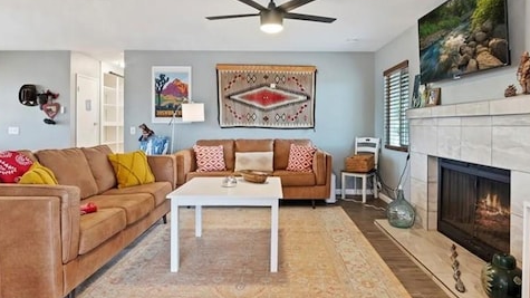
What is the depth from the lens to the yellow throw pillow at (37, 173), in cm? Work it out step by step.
Edges: (18, 181), (58, 183)
Physical span across the line of sight ≈ 29.7 cm
Span in the image = sqrt((58 - 18)^2 + (183 - 181)^2) = 40 px
Focal length ≈ 350 px
Distance from the camera = focal length * physical span / span in the image = 350 * 29.7 / 40 = 259.9 cm
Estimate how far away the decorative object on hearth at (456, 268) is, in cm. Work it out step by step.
Edges: (452, 243), (463, 293)
Physical span across the line of sight ≈ 38.6 cm
Span in the image = sqrt((463 - 452)^2 + (293 - 243)^2) = 51 px
Distance from the camera = focal length * physical span / span in the image = 350 * 38.6 / 51 = 264.9 cm
